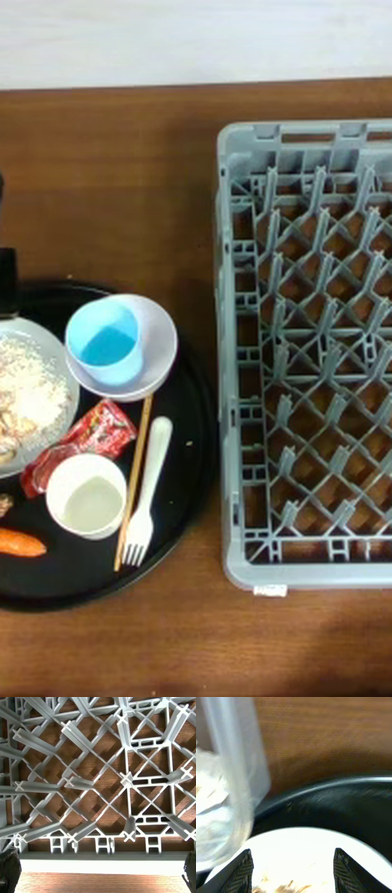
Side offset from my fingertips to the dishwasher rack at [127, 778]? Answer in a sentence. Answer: Compared with the fingertips, the dishwasher rack at [127, 778] sits off to the side by 0.021 metres right.
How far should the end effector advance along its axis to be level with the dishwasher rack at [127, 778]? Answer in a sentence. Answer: To be level with the dishwasher rack at [127, 778], the gripper must still advance 0.079 metres.
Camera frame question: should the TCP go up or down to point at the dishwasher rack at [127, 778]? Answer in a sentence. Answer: Per the wrist feed, pointing the jaws at the dishwasher rack at [127, 778] needs a move up.
